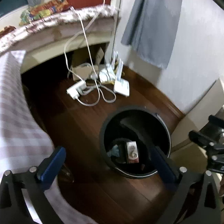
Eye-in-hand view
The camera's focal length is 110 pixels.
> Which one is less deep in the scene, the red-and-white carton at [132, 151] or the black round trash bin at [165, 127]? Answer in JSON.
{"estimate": "black round trash bin"}
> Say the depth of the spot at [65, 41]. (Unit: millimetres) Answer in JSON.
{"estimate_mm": 467}
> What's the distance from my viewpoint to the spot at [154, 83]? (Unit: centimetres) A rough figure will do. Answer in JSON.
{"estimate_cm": 72}
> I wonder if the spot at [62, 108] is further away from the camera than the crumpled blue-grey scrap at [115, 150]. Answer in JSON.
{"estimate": true}
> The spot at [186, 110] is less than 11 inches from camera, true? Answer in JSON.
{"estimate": false}
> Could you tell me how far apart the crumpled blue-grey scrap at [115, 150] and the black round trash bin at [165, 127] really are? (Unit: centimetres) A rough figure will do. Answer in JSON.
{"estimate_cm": 27}
